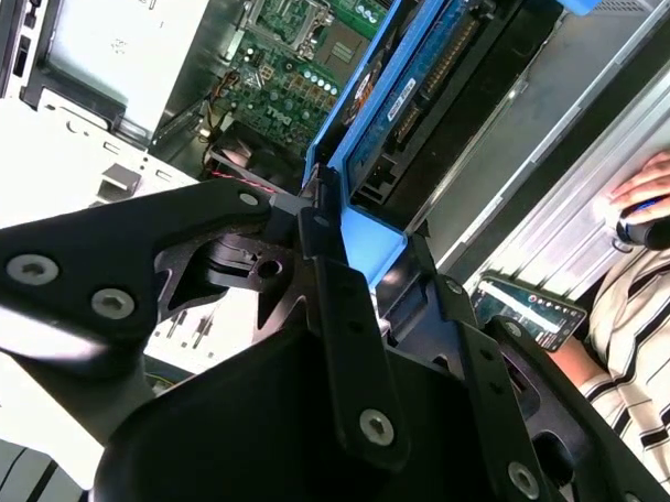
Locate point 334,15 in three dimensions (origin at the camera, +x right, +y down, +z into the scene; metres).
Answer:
(0.000, -0.213, 0.390)

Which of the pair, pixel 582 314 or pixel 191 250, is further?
pixel 582 314

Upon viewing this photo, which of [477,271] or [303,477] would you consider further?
[477,271]

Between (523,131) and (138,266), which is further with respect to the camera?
(523,131)

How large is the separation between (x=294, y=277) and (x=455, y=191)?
1.160ft

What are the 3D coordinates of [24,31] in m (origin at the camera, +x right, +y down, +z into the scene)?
(-0.188, -0.134, 0.261)

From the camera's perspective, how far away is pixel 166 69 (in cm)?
28.2

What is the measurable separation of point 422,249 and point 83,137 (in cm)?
25.8

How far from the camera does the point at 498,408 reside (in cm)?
8.2

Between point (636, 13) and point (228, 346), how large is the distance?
0.562 m

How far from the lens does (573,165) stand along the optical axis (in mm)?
299

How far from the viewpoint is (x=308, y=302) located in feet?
0.297

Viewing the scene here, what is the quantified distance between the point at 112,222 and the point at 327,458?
0.056 m

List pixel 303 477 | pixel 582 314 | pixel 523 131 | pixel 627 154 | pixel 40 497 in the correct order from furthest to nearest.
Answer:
pixel 40 497, pixel 582 314, pixel 627 154, pixel 523 131, pixel 303 477

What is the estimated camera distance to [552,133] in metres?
0.294

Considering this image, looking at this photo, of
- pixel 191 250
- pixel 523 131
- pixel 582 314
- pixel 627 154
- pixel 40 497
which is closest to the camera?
pixel 191 250

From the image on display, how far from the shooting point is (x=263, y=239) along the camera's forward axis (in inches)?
4.32

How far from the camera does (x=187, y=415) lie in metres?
0.061

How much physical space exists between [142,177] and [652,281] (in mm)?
757

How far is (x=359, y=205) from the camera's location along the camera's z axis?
0.147m

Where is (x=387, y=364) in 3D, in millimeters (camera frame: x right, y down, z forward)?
(9, 20, 78)

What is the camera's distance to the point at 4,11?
25.3 cm

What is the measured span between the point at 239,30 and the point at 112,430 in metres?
0.417
